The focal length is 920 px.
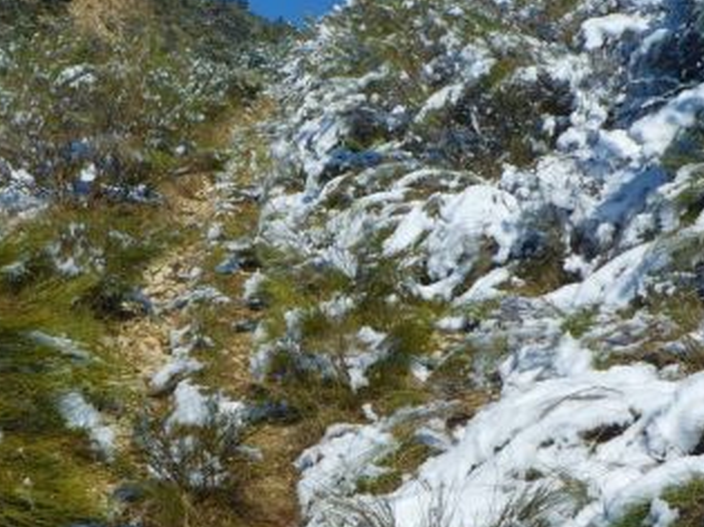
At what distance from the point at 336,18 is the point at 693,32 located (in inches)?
339

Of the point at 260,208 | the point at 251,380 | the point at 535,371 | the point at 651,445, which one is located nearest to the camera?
the point at 651,445

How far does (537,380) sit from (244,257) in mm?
3191

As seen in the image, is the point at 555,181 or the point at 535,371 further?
the point at 555,181

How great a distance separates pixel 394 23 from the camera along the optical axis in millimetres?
9034

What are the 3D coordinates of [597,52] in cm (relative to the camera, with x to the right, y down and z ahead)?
(161, -137, 614)

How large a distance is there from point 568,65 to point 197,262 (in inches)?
116

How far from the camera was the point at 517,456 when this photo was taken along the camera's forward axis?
10.6ft

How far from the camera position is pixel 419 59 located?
26.4 ft

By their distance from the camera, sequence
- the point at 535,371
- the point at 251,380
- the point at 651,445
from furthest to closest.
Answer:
the point at 251,380, the point at 535,371, the point at 651,445

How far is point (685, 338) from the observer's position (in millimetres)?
3630

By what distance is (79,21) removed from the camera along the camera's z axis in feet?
67.6

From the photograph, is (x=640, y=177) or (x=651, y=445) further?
(x=640, y=177)

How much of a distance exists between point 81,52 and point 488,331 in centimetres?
606

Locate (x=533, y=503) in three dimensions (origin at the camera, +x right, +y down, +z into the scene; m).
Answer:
(0.56, 0.75, 2.80)

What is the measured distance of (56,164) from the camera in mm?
7650

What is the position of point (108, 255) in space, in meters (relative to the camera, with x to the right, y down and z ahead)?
(-1.61, -0.04, 6.15)

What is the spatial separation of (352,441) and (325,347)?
2.97 feet

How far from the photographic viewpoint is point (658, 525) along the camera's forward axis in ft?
8.72

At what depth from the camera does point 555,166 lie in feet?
18.1

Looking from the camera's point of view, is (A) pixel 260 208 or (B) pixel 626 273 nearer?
(B) pixel 626 273

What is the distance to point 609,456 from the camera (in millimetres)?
3088

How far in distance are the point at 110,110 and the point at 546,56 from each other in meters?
3.85
